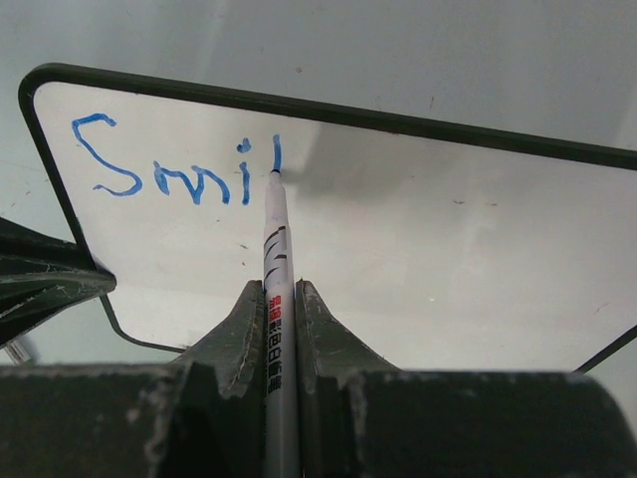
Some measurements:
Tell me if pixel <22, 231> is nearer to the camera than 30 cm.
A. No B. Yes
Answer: B
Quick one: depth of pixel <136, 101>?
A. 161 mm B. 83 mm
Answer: A
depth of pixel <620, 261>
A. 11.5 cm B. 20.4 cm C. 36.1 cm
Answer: B
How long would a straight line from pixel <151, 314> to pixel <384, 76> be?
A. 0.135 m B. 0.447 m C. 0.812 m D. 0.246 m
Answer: D
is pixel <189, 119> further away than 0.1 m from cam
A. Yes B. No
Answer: A
